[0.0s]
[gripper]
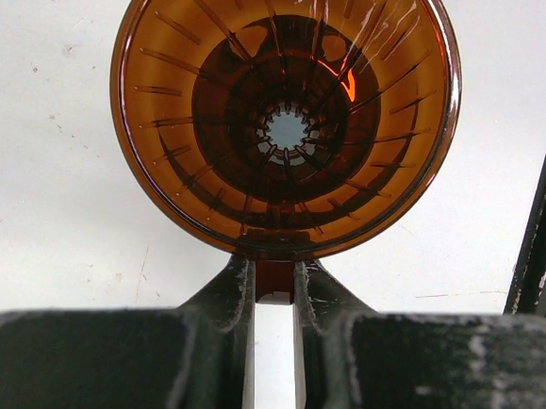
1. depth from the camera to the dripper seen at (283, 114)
0.185 m
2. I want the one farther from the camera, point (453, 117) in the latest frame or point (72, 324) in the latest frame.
point (453, 117) in the latest frame
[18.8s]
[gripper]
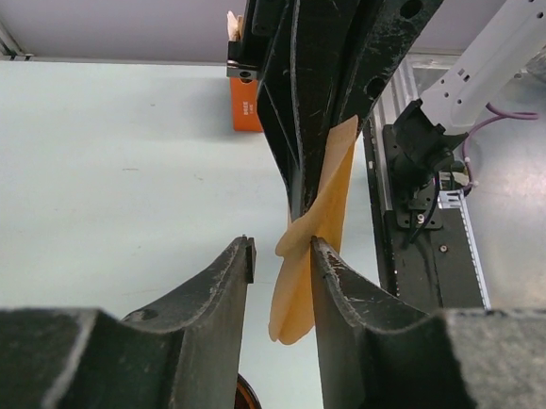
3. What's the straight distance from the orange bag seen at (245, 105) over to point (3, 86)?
0.476 m
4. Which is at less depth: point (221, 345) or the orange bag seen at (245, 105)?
point (221, 345)
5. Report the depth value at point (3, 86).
0.692 m
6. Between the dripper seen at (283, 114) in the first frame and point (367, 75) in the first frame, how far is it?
0.053 m
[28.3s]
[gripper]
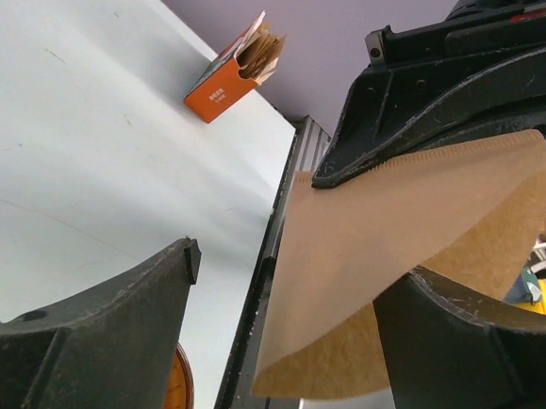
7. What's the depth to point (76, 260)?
0.411 m
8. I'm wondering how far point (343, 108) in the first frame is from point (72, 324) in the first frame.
0.146 m
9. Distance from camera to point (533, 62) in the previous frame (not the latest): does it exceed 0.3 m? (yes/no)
yes
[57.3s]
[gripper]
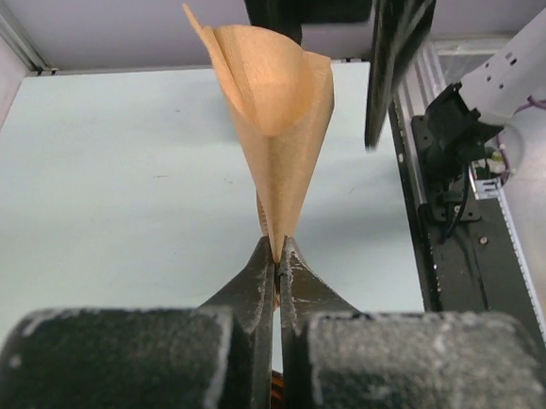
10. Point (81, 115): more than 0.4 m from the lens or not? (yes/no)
yes
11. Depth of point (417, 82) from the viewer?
0.673 m
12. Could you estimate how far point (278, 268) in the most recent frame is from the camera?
0.114 m
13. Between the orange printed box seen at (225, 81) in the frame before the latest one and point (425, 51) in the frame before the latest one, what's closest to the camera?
point (425, 51) in the frame before the latest one
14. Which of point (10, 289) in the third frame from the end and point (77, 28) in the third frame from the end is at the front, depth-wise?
point (10, 289) in the third frame from the end
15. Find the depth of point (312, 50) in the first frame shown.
0.153 m
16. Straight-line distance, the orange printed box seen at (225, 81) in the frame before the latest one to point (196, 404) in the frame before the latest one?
0.436 m
